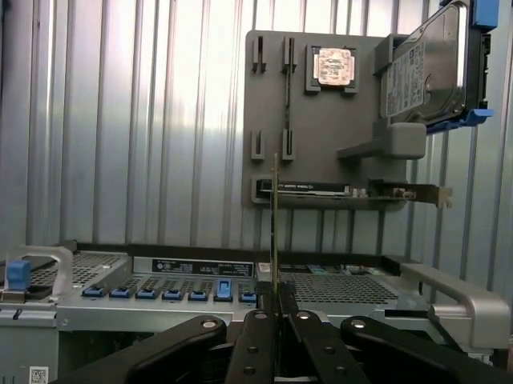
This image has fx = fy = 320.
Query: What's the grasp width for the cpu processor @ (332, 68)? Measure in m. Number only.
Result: 0.061
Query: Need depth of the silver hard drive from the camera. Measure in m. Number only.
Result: 0.295
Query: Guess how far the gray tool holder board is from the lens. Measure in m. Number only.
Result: 0.389
